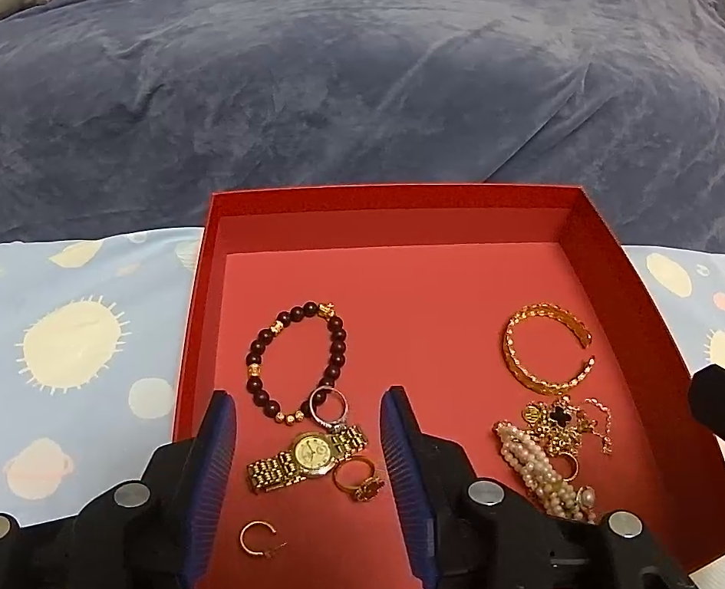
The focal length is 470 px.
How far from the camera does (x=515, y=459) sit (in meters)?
0.214

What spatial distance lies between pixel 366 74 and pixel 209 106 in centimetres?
23.4

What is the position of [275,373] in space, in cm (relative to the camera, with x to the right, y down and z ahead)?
(-4.5, 4.1, 24.2)

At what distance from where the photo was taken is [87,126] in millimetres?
621

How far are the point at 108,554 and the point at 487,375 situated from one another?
0.221 metres

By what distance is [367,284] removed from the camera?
287mm

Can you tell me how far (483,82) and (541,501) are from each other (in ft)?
2.005

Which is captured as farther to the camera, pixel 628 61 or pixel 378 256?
pixel 628 61

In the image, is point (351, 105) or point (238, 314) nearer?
point (238, 314)

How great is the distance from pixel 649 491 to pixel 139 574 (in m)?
0.246

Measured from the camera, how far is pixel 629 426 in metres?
0.230

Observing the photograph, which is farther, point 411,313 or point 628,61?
point 628,61

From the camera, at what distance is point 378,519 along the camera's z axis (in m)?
0.197

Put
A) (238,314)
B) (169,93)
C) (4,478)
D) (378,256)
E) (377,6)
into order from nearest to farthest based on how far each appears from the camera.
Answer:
(4,478), (238,314), (378,256), (169,93), (377,6)

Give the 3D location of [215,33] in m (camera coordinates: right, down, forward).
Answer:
(-0.208, -0.389, 0.605)

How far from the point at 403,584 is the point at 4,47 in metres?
0.949

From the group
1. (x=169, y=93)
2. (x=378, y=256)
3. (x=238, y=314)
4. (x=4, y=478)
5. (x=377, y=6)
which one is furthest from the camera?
(x=377, y=6)

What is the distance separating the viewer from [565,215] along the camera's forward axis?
305 millimetres

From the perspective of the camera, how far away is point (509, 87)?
25.52 inches

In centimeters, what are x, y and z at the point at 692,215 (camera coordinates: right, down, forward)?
(65.4, -14.8, 76.2)

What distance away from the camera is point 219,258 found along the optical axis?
0.885 feet

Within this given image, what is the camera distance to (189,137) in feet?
2.146

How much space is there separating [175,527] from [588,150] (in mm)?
805
